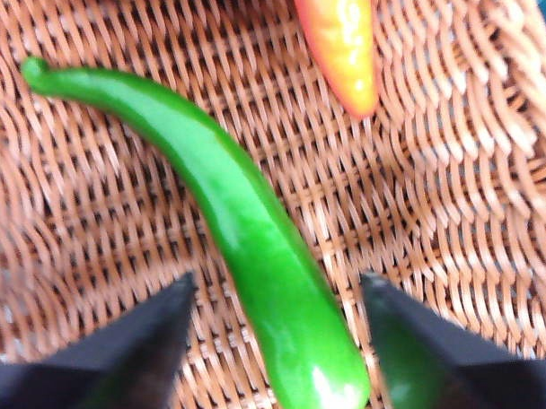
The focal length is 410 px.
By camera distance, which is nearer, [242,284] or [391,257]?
[242,284]

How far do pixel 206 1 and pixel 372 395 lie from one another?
170 millimetres

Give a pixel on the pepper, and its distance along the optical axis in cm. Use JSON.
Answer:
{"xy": [228, 214], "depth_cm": 12.9}

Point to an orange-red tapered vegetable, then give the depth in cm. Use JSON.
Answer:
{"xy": [343, 39], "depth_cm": 14.5}

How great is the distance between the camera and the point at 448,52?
0.133 metres

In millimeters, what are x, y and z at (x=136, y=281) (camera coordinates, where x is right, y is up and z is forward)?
(-51, -29, 154)

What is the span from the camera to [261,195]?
5.16 inches

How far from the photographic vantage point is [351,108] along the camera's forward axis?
0.157 meters

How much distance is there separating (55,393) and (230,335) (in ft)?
0.308

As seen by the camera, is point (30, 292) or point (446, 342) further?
point (30, 292)

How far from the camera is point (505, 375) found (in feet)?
0.216

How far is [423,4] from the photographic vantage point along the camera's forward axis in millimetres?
136

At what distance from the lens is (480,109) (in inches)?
5.08

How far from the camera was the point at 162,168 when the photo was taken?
15.9 centimetres

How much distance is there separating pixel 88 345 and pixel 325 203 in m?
0.102

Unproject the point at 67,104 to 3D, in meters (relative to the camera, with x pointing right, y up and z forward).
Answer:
(-0.078, 0.038, 0.157)

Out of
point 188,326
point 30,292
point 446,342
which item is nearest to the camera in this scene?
point 446,342

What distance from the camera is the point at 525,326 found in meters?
0.135

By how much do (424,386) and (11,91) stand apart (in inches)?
6.51
